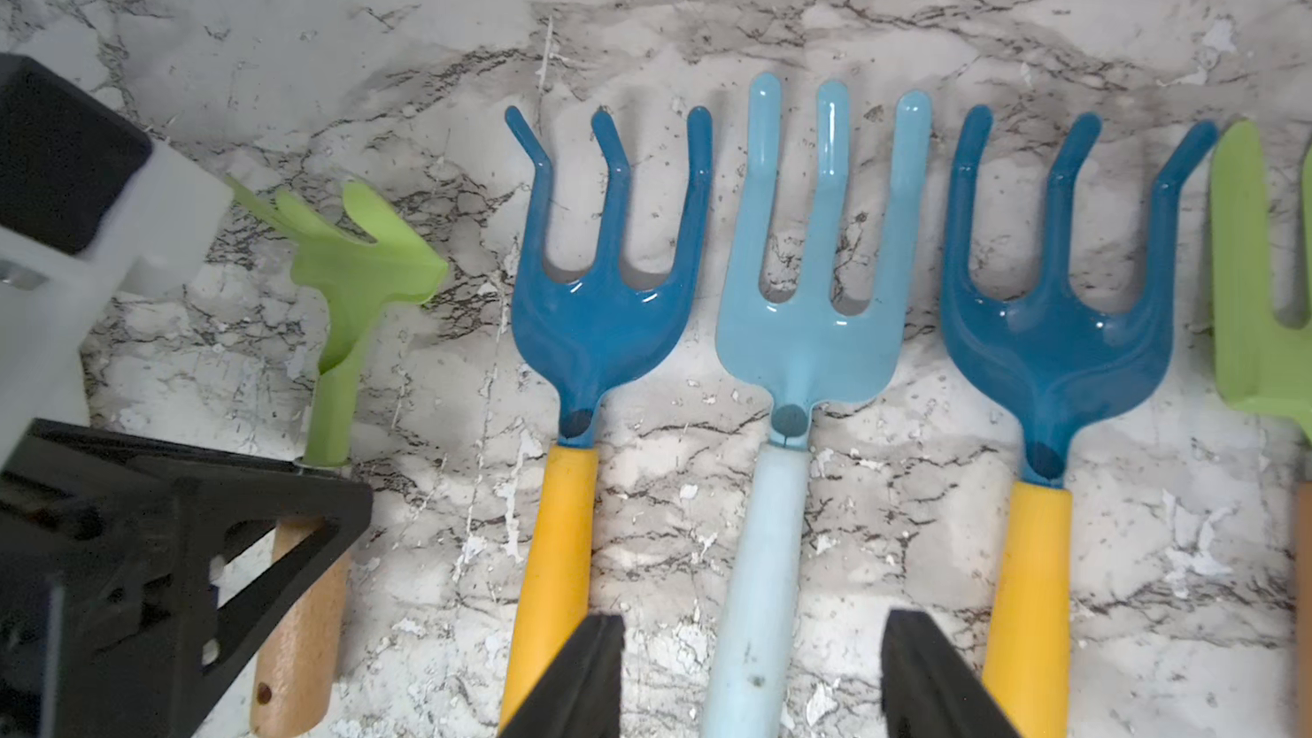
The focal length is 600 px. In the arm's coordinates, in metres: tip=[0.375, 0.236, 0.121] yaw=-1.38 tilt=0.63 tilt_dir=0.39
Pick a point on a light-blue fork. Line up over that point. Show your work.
Light-blue fork: pixel (801, 349)
Spot straight below the gripper: (781, 535)
Gap right in the image: about 0.006 m
Gap up in the image: about 0.056 m
Image right, in the arm's axes = (cos(yaw), sin(yaw)) = (cos(-1.38), sin(-1.38)) = (0.190, -0.982)
Image up, in the arm's axes = (-sin(yaw), cos(yaw)) = (0.982, 0.190)
Move = gap right * image right + gap up * image up = 0.006 * (0.190, -0.982) + 0.056 * (0.982, 0.190) = (0.056, 0.005) m
Target = tip + move = (0.375, 0.236) + (0.056, 0.005) = (0.431, 0.241) m
Length of the move = sqrt(0.056^2 + 0.005^2) = 0.056 m
Already lined up (within 0.02 m)? 0.056 >= 0.02, so no
